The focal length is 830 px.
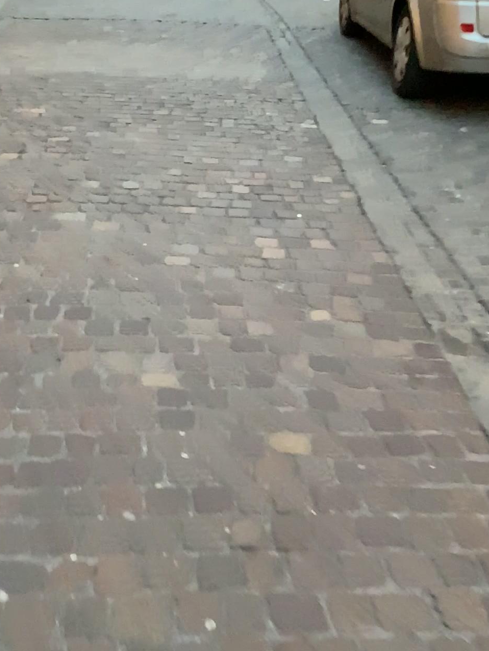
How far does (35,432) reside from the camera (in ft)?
7.09

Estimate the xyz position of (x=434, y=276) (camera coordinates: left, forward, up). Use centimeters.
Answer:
(-72, 315, 19)

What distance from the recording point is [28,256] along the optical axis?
3150mm

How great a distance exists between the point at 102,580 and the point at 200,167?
111 inches

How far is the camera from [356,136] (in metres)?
4.83

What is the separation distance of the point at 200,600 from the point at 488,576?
615mm

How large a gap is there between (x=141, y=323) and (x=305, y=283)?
2.17 ft

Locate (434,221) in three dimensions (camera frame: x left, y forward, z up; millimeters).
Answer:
(-839, 3672, 460)

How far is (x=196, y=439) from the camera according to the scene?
7.09 ft

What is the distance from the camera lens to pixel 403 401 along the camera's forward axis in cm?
238

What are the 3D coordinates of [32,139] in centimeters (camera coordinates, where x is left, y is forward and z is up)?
(116, 454, 102)

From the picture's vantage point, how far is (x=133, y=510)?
6.24 ft

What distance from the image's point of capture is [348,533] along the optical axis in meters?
1.87

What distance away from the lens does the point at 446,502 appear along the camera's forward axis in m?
1.99

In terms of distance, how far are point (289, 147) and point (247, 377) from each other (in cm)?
242

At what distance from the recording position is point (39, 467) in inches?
80.0

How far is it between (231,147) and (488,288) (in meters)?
1.93

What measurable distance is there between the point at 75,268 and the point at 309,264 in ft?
2.90
